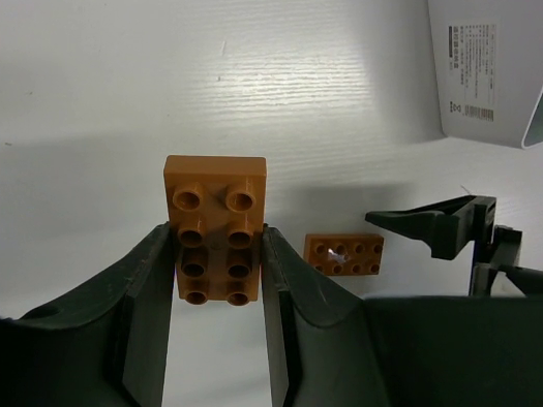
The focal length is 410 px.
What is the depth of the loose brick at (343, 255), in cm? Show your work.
Actual span ≈ 3.4 cm
Edges: (343, 233), (343, 275)
Span in pixels = 275 - 233 = 42 px
Distance from the camera = focal length × actual span / span in pixels = 410 × 3.4 / 42 = 33.2 cm
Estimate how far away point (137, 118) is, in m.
0.265
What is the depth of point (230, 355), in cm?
31.7
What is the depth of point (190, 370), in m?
0.312
